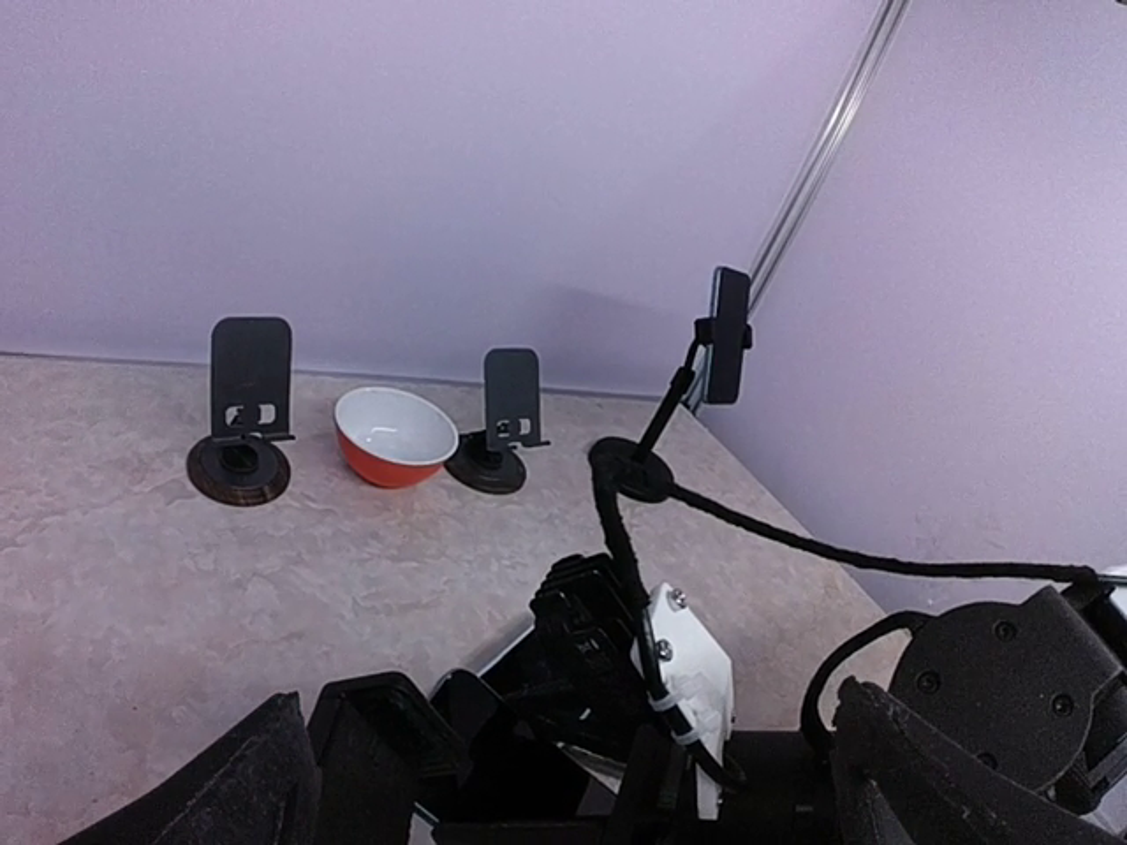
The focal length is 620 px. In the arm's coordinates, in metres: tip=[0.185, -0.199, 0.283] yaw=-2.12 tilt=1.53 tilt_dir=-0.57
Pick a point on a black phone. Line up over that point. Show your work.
Black phone: pixel (515, 775)
Where the gripper would land: below the image
Error right in the image ≈ 0.044 m
Error up in the image ≈ 0.079 m
Image right, in the arm's axes = (cos(yaw), sin(yaw)) = (cos(-2.12), sin(-2.12)) = (-0.522, -0.853)
Image up, in the arm's axes = (-sin(yaw), cos(yaw)) = (0.853, -0.522)
Move = error right × image right + error up × image up = 0.044 × (-0.522, -0.853) + 0.079 × (0.853, -0.522) = (0.044, -0.079) m
Goal = tip + move = (0.185, -0.199) + (0.044, -0.079) = (0.229, -0.278) m
Length of the move = √(0.044² + (-0.079)²) = 0.090 m
Lined up to begin with (within 0.02 m)? 0.090 ≥ 0.02, so no
